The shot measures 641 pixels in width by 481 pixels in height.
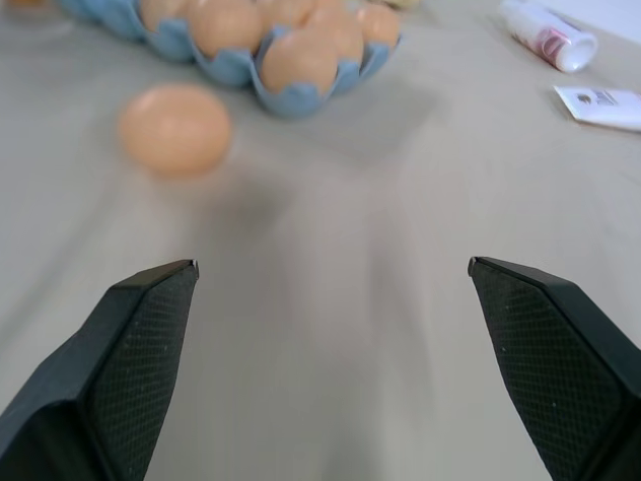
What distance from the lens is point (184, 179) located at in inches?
8.37

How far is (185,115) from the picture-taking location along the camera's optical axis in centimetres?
17.5

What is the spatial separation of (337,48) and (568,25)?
319 mm

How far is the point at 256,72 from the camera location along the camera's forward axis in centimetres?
22.8

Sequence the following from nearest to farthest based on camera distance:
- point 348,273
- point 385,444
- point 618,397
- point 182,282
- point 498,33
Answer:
point 618,397 → point 182,282 → point 385,444 → point 348,273 → point 498,33

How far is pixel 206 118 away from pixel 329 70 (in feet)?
0.278

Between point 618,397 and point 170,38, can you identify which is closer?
point 618,397

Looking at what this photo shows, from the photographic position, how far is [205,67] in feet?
0.796

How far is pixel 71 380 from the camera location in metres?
0.056

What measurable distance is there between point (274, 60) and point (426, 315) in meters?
0.157

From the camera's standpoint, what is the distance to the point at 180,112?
6.85 inches

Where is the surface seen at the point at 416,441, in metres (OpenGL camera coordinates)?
(0.032, -0.067, -0.132)

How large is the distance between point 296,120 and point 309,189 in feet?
0.251

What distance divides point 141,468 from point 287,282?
4.22 inches

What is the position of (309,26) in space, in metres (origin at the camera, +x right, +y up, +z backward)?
(-0.007, 0.134, -0.248)

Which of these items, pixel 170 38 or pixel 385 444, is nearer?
pixel 385 444

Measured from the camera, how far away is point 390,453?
0.130 m

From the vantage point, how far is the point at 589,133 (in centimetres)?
32.9

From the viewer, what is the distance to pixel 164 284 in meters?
0.082

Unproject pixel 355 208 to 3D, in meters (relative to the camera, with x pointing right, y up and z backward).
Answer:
(0.019, 0.017, -0.214)

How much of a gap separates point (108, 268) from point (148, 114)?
0.222 ft

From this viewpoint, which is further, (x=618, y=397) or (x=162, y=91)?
(x=162, y=91)

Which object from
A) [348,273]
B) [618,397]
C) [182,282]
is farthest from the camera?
[348,273]
